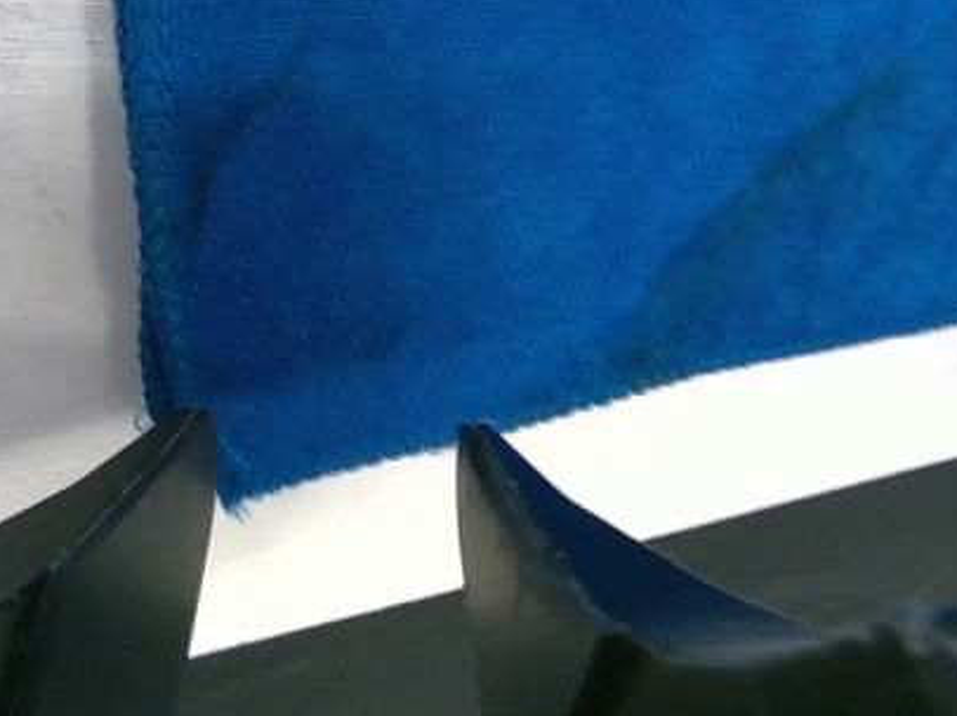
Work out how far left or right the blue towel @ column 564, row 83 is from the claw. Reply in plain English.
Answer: I'd say 1.5 inches to the right.
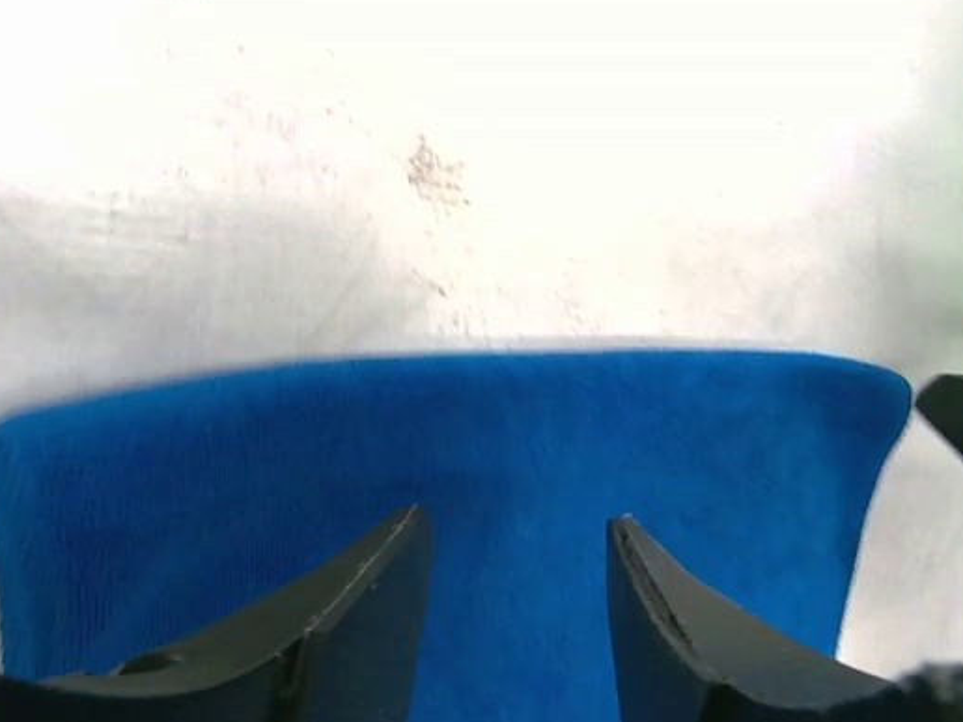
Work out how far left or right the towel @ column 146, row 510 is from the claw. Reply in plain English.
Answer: I'd say 2.9 inches to the left.
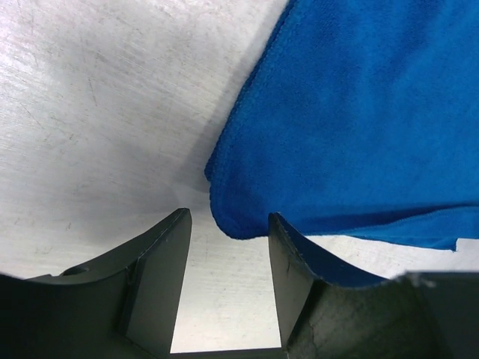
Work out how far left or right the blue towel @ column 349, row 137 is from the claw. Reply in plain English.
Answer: I'd say 2.7 inches to the right.
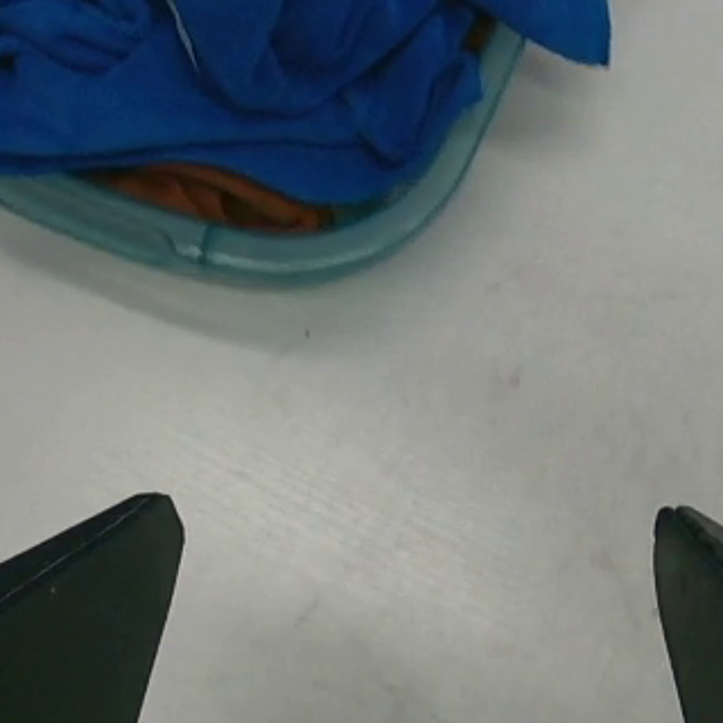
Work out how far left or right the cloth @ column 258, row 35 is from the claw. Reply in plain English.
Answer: I'd say 2.2 inches to the left.
